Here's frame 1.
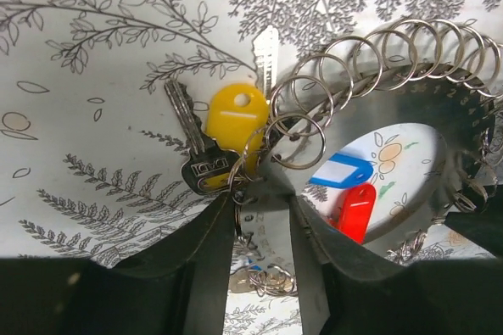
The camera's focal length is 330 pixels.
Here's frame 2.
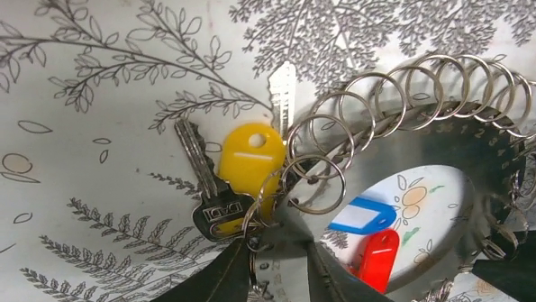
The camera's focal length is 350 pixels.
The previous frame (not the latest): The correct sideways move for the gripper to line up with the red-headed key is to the right.
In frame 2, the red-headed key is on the right.
